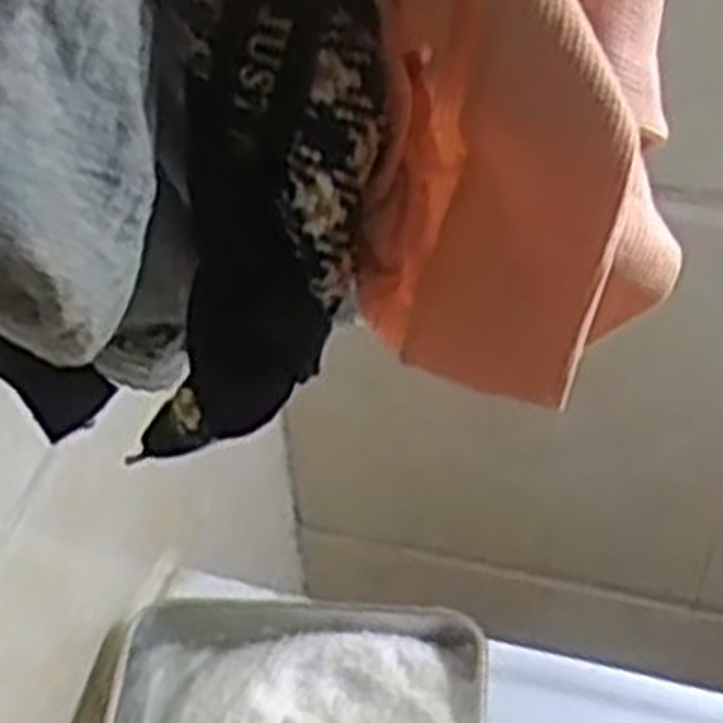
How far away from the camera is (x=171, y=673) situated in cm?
56.6

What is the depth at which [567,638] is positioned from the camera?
0.816 m

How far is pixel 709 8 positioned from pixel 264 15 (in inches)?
13.17

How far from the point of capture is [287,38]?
0.200 metres

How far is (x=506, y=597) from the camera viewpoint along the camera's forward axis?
2.659ft

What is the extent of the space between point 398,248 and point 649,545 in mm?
554

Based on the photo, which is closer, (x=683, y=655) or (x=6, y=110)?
(x=6, y=110)

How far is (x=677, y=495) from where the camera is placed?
0.709 m

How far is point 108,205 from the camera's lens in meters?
0.187

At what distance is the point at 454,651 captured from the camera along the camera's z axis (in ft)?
1.795

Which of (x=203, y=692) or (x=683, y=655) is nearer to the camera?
(x=203, y=692)

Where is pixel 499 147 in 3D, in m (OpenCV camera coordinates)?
(0.022, -0.034, 0.212)

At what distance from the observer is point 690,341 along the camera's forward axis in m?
0.618

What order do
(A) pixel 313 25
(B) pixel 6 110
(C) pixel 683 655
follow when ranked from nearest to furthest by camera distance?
(B) pixel 6 110, (A) pixel 313 25, (C) pixel 683 655

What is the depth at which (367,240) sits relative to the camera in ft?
0.752

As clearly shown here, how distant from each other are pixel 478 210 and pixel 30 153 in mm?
82

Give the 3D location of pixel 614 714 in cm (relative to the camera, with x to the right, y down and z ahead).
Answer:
(10.4, 14.6, 54.6)

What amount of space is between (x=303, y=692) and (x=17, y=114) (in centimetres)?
41.4

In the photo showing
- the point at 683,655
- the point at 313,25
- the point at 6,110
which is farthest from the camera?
the point at 683,655

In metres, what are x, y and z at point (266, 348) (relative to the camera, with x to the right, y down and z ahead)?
(-0.017, -0.002, 0.237)

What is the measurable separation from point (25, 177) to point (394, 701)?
40.8cm

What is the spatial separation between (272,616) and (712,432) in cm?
25.0
